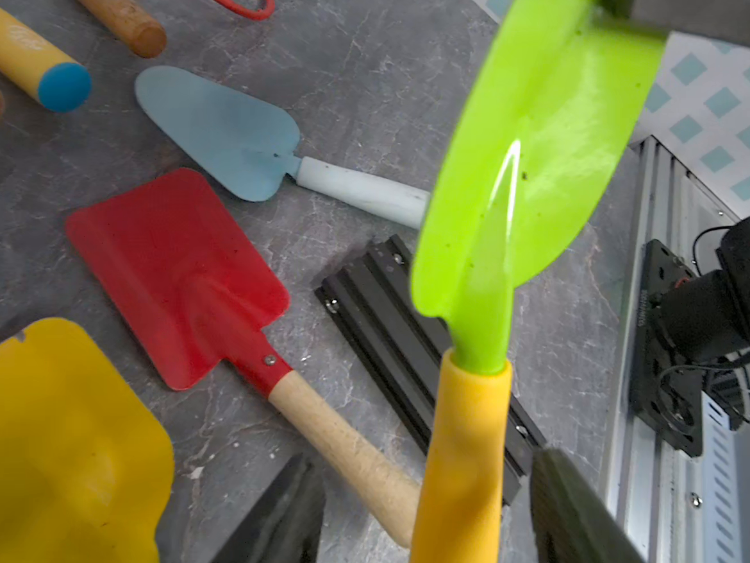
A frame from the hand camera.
1. Gripper-to-yellow handle at pixel (x=458, y=495) alignment offset, please. Tell me briefly.
Just 8 millimeters to the right and 3 millimeters down.
